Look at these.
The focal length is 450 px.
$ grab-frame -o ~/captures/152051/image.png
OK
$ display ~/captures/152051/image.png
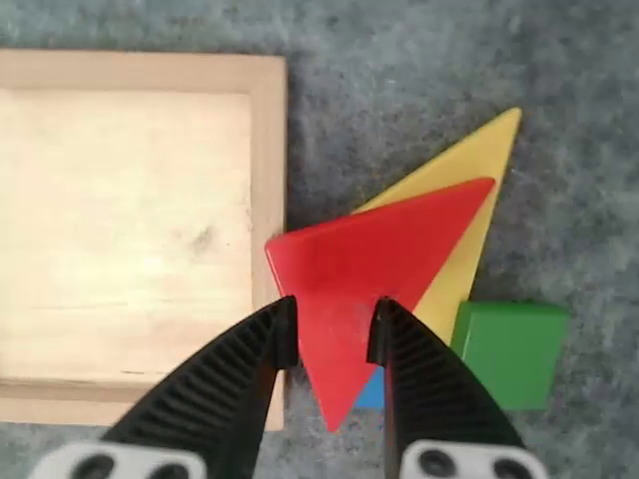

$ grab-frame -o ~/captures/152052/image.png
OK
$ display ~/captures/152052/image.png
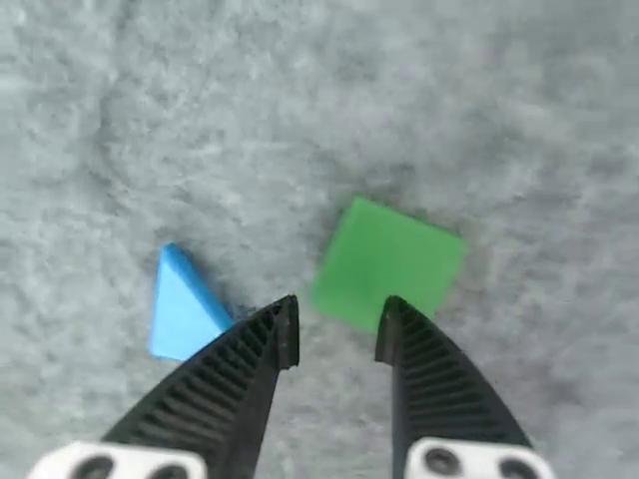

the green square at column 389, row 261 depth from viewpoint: 12.9 centimetres
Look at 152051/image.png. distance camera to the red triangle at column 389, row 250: 13.7 centimetres
